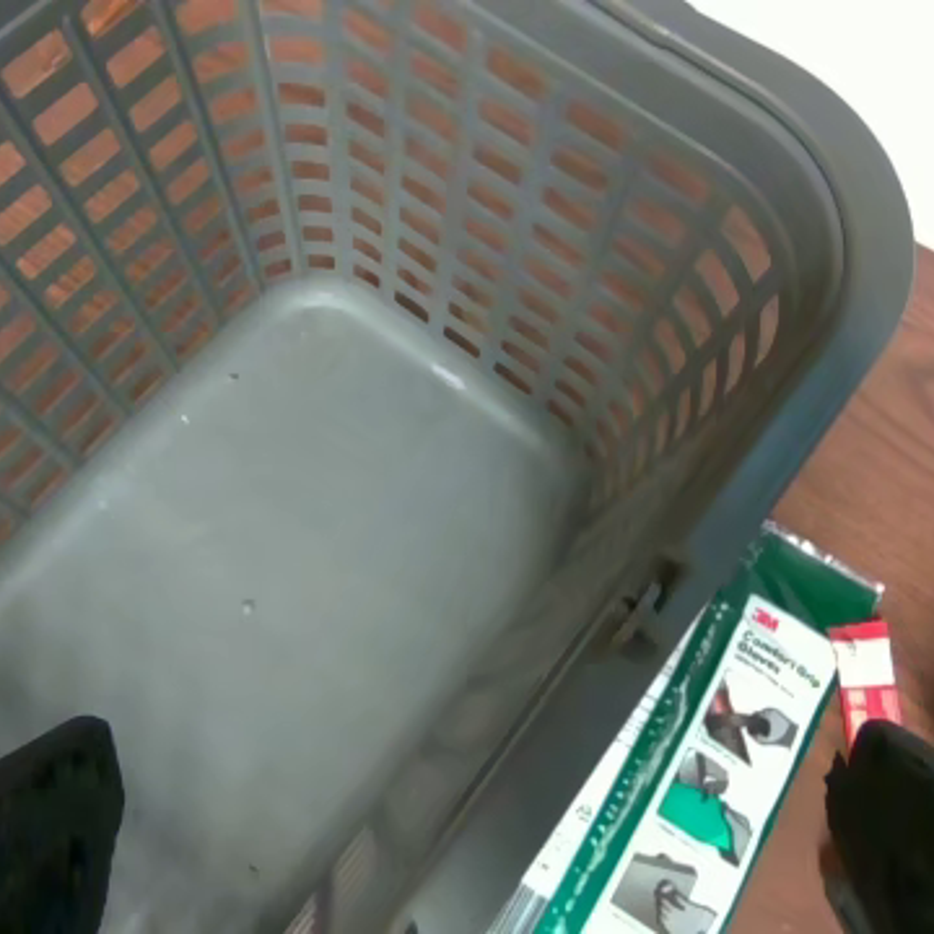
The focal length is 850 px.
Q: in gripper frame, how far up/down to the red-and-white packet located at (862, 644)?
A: Down: 217 mm.
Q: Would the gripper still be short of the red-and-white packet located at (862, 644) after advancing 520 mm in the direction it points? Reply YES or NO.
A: NO.
